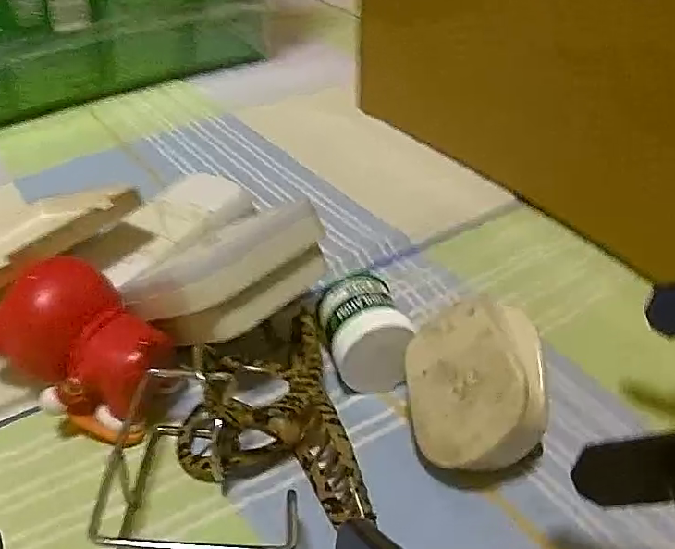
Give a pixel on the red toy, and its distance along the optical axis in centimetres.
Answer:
x=78, y=330, 21.6 cm
